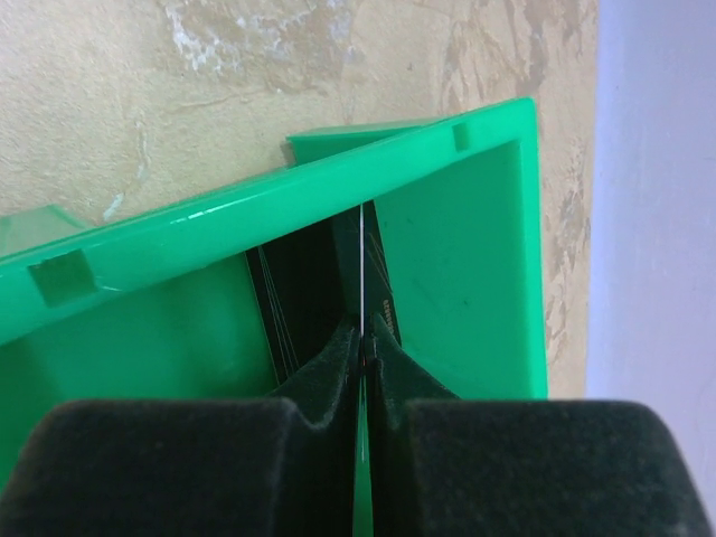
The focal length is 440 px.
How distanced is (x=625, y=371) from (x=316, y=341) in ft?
1.12

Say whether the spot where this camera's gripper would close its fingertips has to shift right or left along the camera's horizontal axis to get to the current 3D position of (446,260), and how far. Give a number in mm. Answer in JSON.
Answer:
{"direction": "right", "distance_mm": 32}

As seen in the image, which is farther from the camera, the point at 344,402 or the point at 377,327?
the point at 377,327

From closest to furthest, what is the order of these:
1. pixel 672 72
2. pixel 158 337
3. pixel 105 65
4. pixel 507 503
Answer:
pixel 507 503, pixel 105 65, pixel 158 337, pixel 672 72

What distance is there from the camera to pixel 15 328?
0.192 ft

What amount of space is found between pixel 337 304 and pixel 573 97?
235 millimetres

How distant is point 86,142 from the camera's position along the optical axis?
125 millimetres

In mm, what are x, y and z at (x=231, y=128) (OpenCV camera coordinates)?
(-46, -51, 151)

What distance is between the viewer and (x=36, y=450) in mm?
32

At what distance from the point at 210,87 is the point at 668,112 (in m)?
0.32

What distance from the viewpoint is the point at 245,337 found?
6.53 inches

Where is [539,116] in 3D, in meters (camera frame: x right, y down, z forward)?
(0.110, -0.099, 0.274)

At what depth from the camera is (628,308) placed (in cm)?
37.5

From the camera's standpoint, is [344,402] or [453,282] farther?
[453,282]

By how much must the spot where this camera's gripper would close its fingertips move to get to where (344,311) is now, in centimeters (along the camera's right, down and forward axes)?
(-0.8, -0.1, 3.0)

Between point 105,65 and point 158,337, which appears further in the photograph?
point 158,337

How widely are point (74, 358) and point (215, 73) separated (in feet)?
0.33

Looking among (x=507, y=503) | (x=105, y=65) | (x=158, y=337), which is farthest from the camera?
(x=158, y=337)

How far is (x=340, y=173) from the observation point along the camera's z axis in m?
0.09

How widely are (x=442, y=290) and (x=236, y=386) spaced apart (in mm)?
88

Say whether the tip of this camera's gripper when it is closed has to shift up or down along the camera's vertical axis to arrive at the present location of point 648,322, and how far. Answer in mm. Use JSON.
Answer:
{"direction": "down", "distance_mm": 25}

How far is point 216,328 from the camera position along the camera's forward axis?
158 mm

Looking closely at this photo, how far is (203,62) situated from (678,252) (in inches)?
13.94

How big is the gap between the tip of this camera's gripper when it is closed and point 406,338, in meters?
0.06

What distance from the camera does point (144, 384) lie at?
145 mm

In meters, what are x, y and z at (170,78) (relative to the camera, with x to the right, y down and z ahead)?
(-0.061, -0.061, 0.136)

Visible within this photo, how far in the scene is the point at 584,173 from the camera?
326 mm
